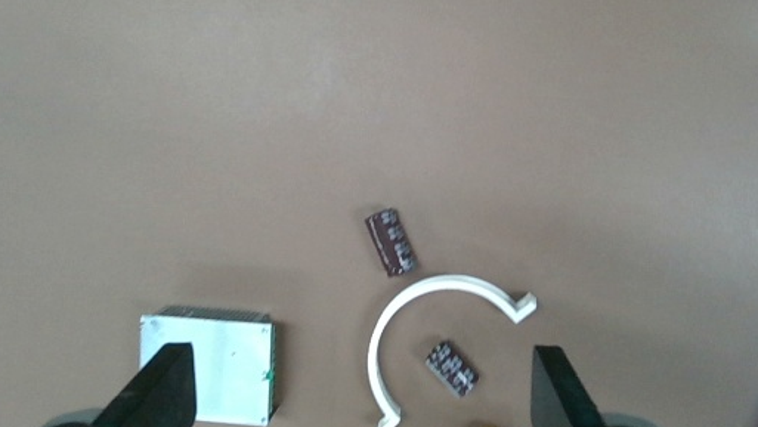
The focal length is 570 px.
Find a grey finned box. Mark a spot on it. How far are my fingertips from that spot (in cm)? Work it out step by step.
Where the fingertips would meet: pixel (363, 376), depth ≈ 16.4 cm
Grey finned box: pixel (235, 342), depth ≈ 54.4 cm
Forward = object depth − fingertip depth = 54.4 − 16.4 = 38.0 cm
Right of the fingertips ≈ -14.6 cm
Down from the fingertips ≈ 11.1 cm
Straight-line distance = √(forward² + right² + down²) = √(38.0² + (-14.6)² + 11.1²) = 42.2 cm
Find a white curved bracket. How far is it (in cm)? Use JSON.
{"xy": [448, 282], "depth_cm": 55.1}
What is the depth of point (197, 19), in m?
0.576
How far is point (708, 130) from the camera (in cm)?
54.5
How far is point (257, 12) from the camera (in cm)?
57.2
